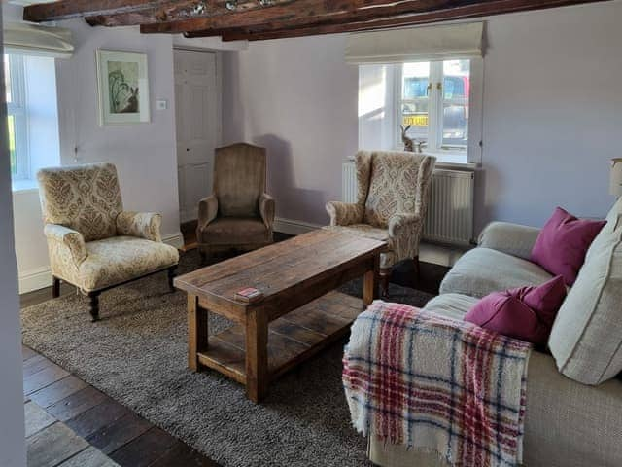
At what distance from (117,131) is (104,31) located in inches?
30.9

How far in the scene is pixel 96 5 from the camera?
138 inches

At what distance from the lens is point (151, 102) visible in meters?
4.83

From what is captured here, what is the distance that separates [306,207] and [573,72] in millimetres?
2789

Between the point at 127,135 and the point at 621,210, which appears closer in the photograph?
the point at 621,210

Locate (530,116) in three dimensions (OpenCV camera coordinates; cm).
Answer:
(166, -89, 418)

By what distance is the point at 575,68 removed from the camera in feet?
12.9

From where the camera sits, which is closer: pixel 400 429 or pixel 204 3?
pixel 400 429

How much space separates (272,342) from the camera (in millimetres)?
2994

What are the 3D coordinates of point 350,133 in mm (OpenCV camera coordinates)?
(372, -942, 5223)

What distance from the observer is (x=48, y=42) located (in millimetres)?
3898

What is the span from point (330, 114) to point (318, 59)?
53 cm

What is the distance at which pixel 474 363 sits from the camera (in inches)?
70.6

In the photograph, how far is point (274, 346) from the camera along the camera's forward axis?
295 cm

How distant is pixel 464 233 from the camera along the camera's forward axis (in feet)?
14.9

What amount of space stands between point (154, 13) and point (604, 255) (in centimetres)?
331

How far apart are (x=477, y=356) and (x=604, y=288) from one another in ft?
1.43

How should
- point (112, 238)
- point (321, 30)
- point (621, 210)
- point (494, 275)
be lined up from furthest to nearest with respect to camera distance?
point (321, 30), point (112, 238), point (494, 275), point (621, 210)

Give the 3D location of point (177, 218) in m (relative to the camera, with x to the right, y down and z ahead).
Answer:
(-1.27, -0.14, 5.25)

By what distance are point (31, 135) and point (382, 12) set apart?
284 cm

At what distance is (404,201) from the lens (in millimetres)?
4473

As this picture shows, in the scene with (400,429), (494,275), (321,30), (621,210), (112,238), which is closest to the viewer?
(400,429)

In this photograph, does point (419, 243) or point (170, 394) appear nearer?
point (170, 394)
